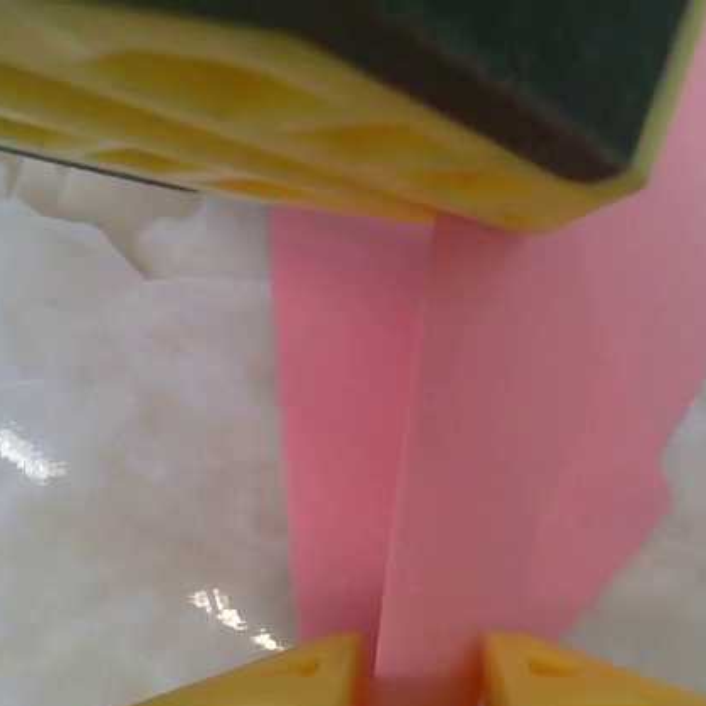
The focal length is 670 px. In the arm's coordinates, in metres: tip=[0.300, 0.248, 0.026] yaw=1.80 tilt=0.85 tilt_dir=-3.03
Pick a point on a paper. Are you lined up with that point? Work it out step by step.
Paper: pixel (512, 427)
Going straight down, the gripper lands at: (423, 666)
Offset right in the picture ≈ 0.015 m
Offset up in the picture ≈ 0.037 m
Picture right, in the arm's axes = (cos(yaw), sin(yaw)) = (cos(1.80), sin(1.80)) = (-0.227, 0.974)
Picture up, in the arm's axes = (-sin(yaw), cos(yaw)) = (-0.974, -0.227)
Move = offset right · picture right + offset up · picture up = 0.015 · (-0.227, 0.974) + 0.037 · (-0.974, -0.227) = (-0.039, 0.006) m
Goal = tip + move = (0.300, 0.248) + (-0.039, 0.006) = (0.261, 0.254) m
Length of the move = √((-0.039)² + 0.006²) = 0.039 m
Lined up (within 0.02 m)? 0.039 ≥ 0.02, so no
